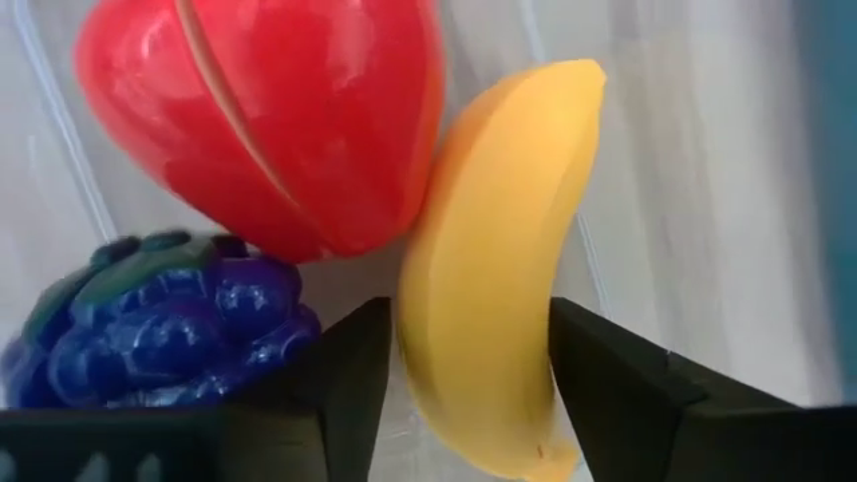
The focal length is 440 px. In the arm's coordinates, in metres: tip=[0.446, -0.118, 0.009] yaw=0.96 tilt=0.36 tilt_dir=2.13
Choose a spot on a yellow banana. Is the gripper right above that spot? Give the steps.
Yellow banana: pixel (481, 255)
Spot straight below the gripper: (471, 320)
Offset right in the picture ≈ -0.003 m
Offset up in the picture ≈ 0.017 m
Picture right, in the arm's axes = (cos(yaw), sin(yaw)) = (cos(0.96), sin(0.96)) = (0.574, 0.819)
Picture up, in the arm's axes = (-sin(yaw), cos(yaw)) = (-0.819, 0.574)
Move = offset right * picture right + offset up * picture up = -0.003 * (0.574, 0.819) + 0.017 * (-0.819, 0.574) = (-0.016, 0.007) m
Target = tip + move = (0.446, -0.118) + (-0.016, 0.007) = (0.430, -0.111) m
Distance to move = sqrt((-0.016)^2 + 0.007^2) = 0.017 m
Lined up (within 0.02 m)? 0.017 < 0.02, so yes
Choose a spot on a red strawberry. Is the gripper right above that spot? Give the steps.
Red strawberry: pixel (268, 114)
Spot straight below the gripper: (471, 320)
Offset right in the picture ≈ -0.040 m
Offset up in the picture ≈ 0.038 m
Picture right, in the arm's axes = (cos(yaw), sin(yaw)) = (cos(0.96), sin(0.96)) = (0.574, 0.819)
Picture up, in the arm's axes = (-sin(yaw), cos(yaw)) = (-0.819, 0.574)
Move = offset right * picture right + offset up * picture up = -0.040 * (0.574, 0.819) + 0.038 * (-0.819, 0.574) = (-0.054, -0.011) m
Target = tip + move = (0.446, -0.118) + (-0.054, -0.011) = (0.392, -0.129) m
Distance to move = sqrt((-0.054)^2 + (-0.011)^2) = 0.055 m
Lined up (within 0.02 m)? 0.055 >= 0.02, so no
